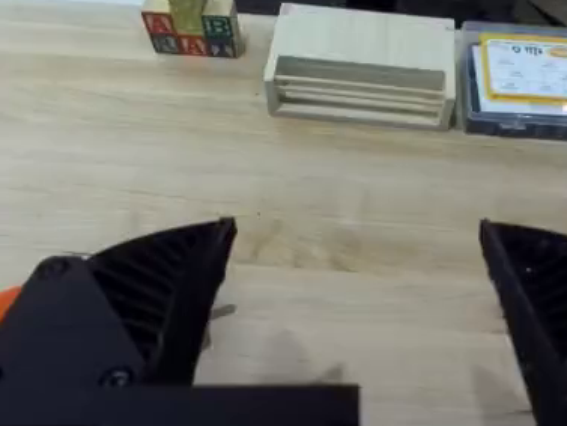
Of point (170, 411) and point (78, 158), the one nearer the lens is point (170, 411).
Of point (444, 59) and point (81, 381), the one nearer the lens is point (81, 381).
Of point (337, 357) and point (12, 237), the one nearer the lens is point (337, 357).
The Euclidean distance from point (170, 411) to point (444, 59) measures 499mm.
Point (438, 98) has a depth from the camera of 530mm.
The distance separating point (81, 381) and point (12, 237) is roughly 446mm.
